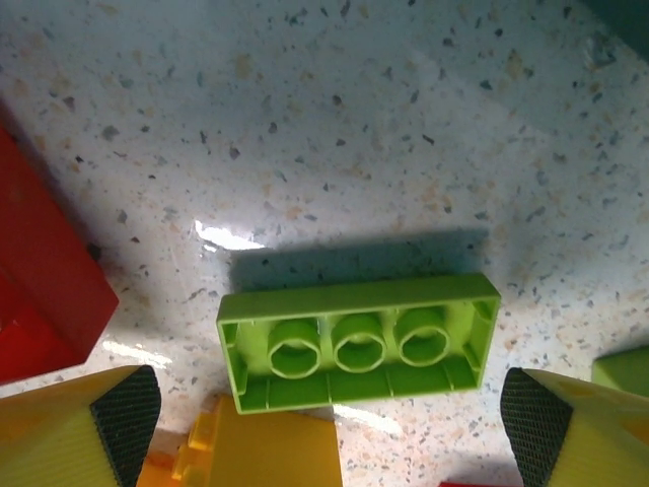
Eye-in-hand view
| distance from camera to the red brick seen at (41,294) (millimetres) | 70 |
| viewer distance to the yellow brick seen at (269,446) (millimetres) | 108 |
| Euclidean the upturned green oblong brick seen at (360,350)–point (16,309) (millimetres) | 72 |
